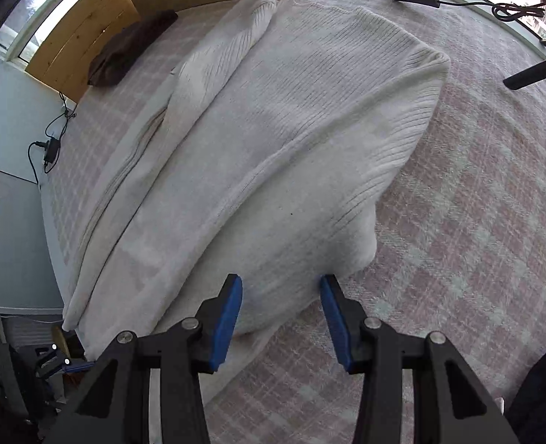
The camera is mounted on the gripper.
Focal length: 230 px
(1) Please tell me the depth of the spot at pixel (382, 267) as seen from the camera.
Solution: 12.0 cm
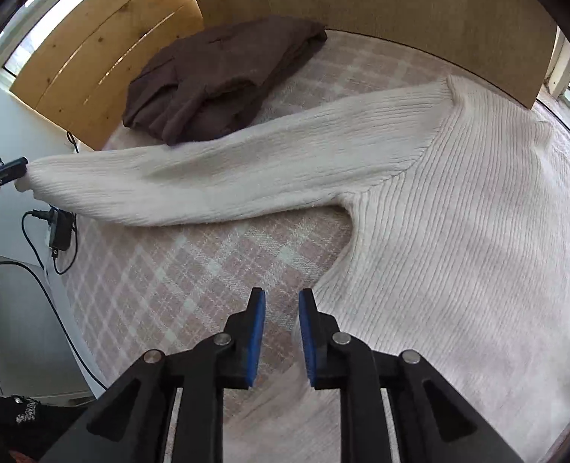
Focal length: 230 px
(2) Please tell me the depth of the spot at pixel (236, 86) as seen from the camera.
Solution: 22.8 cm
